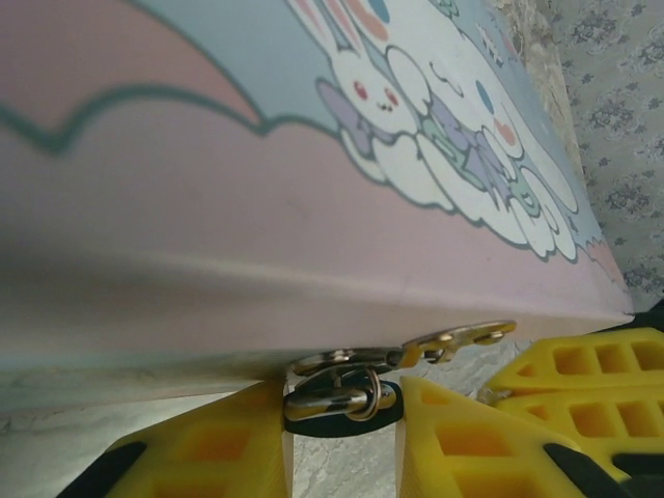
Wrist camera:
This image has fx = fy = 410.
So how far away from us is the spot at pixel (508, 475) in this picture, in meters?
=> about 0.057 m
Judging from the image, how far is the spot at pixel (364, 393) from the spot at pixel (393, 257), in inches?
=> about 1.2 in
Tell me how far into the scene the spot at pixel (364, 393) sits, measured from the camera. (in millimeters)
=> about 77 mm
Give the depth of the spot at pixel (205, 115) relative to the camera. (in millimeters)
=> about 50 mm
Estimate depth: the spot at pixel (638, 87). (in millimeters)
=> about 484 mm
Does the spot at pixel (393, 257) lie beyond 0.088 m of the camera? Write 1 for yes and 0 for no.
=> 0
